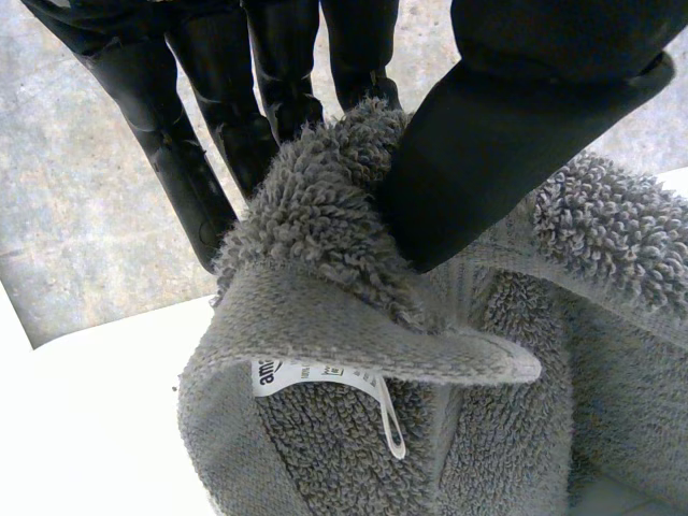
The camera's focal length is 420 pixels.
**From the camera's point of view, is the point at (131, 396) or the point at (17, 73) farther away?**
The point at (17, 73).

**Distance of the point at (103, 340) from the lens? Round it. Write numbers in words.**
Twenty-three inches.

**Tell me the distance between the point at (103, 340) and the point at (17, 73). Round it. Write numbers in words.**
Fourteen inches.

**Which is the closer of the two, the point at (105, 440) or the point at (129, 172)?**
The point at (105, 440).

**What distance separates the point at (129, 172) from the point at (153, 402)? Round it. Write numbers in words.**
Thirteen inches.

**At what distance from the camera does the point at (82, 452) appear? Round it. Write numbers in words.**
Sixteen inches.

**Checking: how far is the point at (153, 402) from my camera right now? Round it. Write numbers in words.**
Seventeen inches.

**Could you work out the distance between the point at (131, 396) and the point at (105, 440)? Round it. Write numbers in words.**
Two inches.

